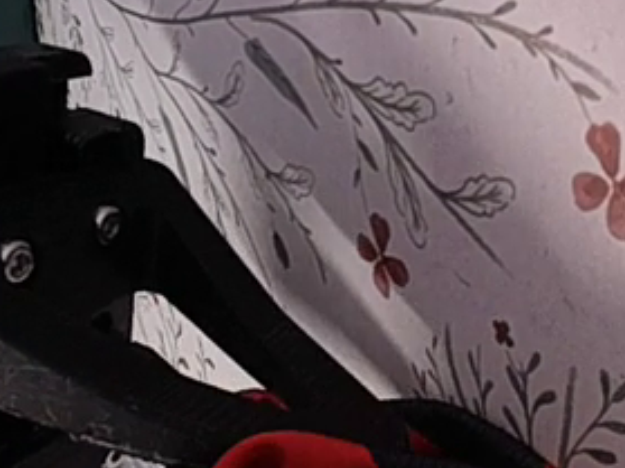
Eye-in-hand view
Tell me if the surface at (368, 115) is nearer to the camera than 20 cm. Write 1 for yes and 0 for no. 1
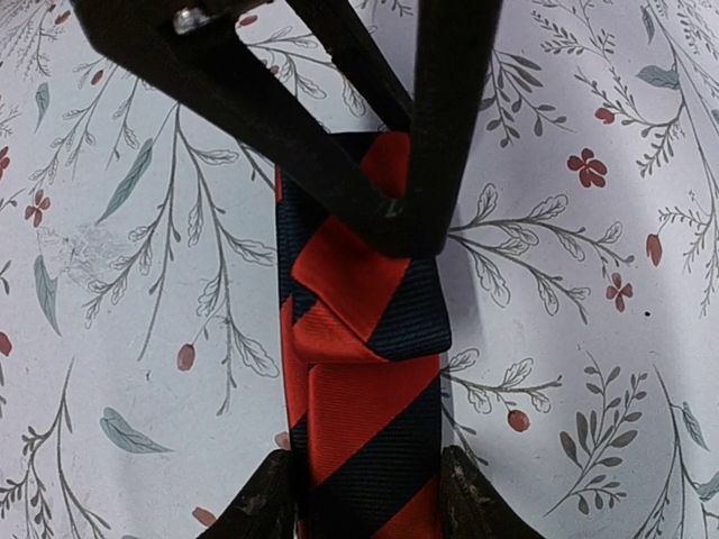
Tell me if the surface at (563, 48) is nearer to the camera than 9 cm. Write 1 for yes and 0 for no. 0
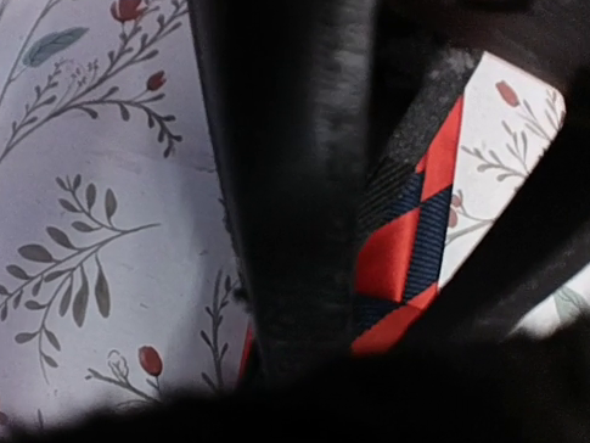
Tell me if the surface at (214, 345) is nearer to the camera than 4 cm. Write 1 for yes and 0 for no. 0
